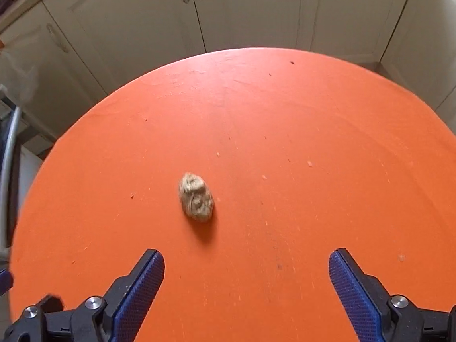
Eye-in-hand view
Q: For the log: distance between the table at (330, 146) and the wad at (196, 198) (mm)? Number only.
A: 117
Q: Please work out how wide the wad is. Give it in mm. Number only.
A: 23
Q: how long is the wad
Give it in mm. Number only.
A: 38
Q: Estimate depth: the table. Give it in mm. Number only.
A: 199
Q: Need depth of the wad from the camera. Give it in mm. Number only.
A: 172
